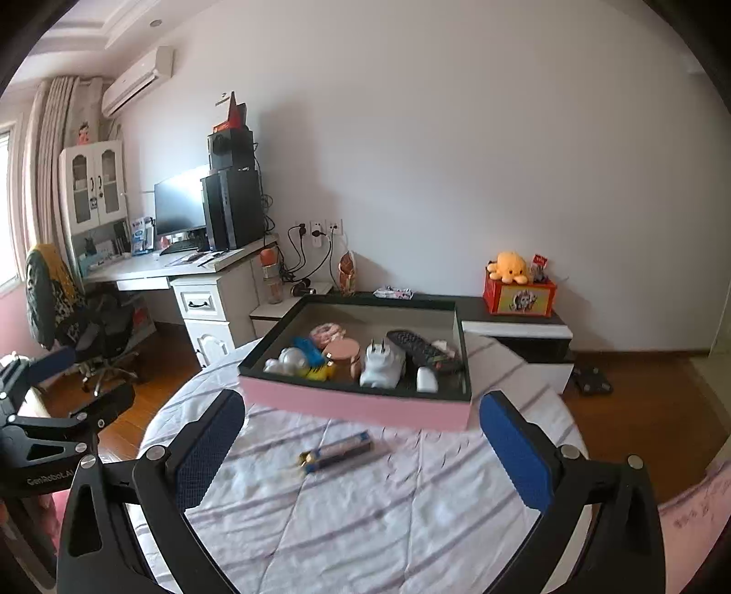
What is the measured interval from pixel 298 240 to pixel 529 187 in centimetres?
120.2

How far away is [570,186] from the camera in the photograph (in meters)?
0.997

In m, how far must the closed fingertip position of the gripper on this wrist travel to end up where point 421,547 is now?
0.167

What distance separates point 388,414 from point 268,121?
59.19 inches

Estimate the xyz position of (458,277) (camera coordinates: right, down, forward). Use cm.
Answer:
(49.2, -18.0, 133.5)

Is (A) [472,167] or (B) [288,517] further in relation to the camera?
(A) [472,167]

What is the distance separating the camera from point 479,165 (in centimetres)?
108.5

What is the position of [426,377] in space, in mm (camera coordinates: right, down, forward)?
(76, 73, 312)

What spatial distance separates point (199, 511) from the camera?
0.190 metres

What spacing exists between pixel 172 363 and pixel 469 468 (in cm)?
195.1

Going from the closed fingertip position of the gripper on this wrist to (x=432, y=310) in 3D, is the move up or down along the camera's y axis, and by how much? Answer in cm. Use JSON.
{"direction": "up", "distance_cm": 4.1}

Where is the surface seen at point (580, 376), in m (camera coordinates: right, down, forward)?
(1.238, 0.353, 1.195)

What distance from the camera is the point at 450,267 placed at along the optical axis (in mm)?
1325

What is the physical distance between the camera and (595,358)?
4.272 ft

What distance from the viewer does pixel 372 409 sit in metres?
0.294

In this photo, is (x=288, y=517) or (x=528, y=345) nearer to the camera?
(x=288, y=517)

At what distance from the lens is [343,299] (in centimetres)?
50.2

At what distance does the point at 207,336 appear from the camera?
1.145 metres

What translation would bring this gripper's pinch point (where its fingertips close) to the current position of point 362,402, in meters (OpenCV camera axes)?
(0.002, 0.059, 0.163)

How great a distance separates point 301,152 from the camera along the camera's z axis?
1220 millimetres

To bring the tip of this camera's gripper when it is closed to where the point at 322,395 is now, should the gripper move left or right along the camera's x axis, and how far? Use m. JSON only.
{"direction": "left", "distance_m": 0.043}

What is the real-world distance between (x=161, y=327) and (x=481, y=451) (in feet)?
8.307

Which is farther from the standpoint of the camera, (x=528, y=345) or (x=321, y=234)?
(x=321, y=234)

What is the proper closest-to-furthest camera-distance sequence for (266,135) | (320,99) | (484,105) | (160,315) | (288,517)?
(288,517) < (484,105) < (320,99) < (266,135) < (160,315)

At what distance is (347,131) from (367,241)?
56.3cm

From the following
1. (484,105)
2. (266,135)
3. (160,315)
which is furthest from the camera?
(160,315)

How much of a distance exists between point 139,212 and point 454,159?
7.171 feet
